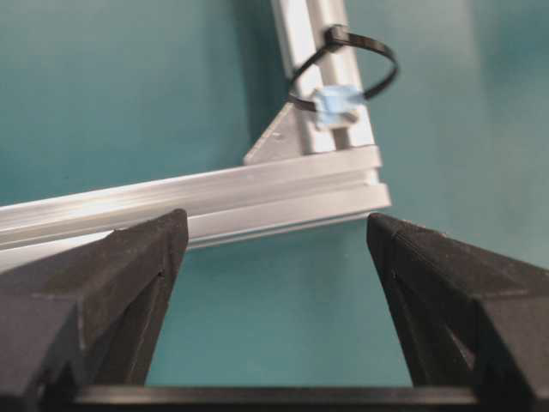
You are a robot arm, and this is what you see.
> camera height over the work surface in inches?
approx. 10.3 inches
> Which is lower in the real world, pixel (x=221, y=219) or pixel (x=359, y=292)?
pixel (x=359, y=292)
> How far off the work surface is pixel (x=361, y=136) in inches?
approx. 1.1 inches
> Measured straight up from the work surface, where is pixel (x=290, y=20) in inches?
approx. 1.2 inches
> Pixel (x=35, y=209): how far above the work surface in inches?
approx. 0.9 inches
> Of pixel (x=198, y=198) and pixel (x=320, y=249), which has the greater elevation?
pixel (x=198, y=198)
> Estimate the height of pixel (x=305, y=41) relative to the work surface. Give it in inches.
approx. 1.1 inches
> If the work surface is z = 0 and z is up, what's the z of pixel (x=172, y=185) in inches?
approx. 1.0 inches
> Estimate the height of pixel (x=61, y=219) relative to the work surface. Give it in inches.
approx. 0.9 inches
